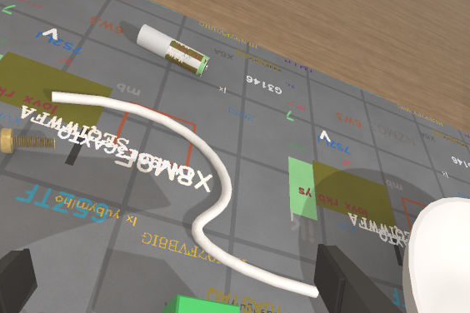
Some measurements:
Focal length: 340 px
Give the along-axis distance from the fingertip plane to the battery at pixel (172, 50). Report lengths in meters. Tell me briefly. Estimated 0.143 meters.
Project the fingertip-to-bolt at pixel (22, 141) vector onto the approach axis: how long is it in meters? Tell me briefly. Still 0.052 meters.
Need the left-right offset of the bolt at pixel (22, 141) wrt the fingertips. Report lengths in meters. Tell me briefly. Best guess: 0.074 meters to the left.
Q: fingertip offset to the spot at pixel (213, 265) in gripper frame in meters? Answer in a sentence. I'd say 0.016 meters to the right, 0.026 meters down and 0.036 meters forward.
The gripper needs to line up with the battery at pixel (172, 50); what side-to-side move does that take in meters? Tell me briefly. 0.009 meters to the left or so.
